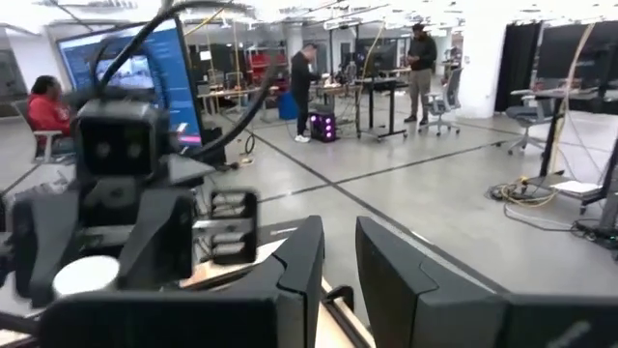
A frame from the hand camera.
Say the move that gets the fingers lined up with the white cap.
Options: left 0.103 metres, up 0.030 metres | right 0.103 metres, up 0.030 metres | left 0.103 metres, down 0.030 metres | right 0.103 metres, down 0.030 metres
left 0.103 metres, down 0.030 metres
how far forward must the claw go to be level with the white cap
0.011 metres
